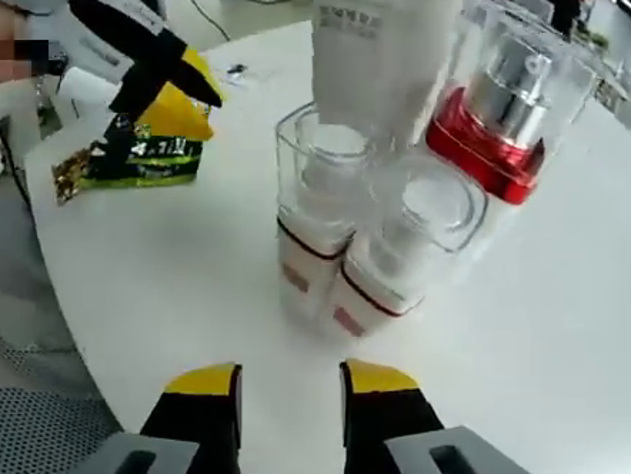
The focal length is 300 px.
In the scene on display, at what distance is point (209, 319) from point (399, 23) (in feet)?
0.565

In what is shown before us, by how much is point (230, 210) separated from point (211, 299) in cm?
6.7

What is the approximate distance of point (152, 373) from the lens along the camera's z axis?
144mm

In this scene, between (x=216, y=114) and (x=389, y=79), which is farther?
(x=216, y=114)

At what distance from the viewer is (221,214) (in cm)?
20.6

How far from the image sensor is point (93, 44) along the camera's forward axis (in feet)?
0.308

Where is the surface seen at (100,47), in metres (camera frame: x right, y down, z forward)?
(-0.104, -0.094, 0.098)

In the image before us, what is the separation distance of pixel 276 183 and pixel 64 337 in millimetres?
196

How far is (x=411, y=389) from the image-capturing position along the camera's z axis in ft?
0.275

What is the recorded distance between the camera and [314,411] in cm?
14.4

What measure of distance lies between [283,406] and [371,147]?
136 millimetres

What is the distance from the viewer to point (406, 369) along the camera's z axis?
0.160 metres

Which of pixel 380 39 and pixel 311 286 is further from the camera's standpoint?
pixel 311 286

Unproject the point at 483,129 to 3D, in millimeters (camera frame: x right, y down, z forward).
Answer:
(46, -29, 70)

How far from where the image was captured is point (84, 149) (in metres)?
0.234

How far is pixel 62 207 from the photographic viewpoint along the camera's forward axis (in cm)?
19.8

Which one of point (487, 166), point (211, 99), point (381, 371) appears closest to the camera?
point (487, 166)
